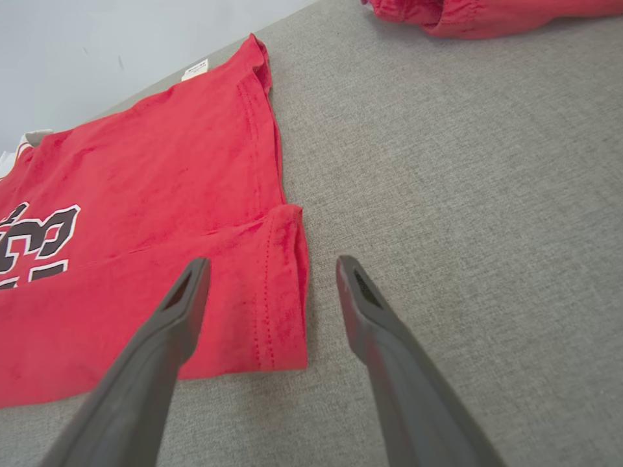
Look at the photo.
The distance from the camera to pixel (191, 441) is 0.121m.
Going straight from pixel (191, 441) to pixel (274, 451) covers 0.036m.
The range from the camera to pixel (521, 203) is 0.144m.
Given pixel (274, 451) and pixel (289, 126), the farther one from the lens is pixel (289, 126).
